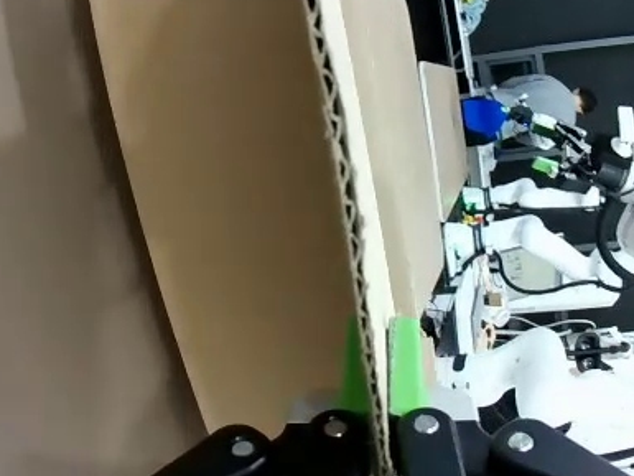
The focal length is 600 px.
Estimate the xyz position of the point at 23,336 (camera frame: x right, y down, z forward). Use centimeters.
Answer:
(-12.5, 4.3, 23.2)

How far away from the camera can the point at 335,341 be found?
231mm

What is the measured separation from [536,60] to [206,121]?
503.6 centimetres

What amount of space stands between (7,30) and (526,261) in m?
2.805

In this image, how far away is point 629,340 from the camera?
4.923m

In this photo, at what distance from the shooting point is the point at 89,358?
270 mm

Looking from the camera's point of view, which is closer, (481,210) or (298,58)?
(298,58)

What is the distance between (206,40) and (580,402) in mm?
1144

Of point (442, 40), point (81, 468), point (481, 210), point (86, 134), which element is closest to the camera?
point (81, 468)

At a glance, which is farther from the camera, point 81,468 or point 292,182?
point 81,468

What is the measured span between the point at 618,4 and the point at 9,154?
512.0 centimetres

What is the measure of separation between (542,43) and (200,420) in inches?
196.14

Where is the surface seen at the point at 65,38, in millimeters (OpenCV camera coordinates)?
(-125, -95, 265)

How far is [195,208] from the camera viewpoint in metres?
0.230

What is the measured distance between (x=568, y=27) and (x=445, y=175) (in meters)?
3.033

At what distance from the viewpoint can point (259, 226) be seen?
0.225 metres

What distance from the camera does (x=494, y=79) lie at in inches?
190.40

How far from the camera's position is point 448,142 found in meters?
2.469

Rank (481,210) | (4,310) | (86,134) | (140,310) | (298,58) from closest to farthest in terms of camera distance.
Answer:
(298,58), (4,310), (86,134), (140,310), (481,210)

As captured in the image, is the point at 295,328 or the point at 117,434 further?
the point at 117,434

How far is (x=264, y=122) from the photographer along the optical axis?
21.1 centimetres

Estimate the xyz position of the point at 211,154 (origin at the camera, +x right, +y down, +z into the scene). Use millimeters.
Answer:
(-40, -31, 221)

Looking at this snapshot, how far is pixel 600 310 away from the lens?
5.034m
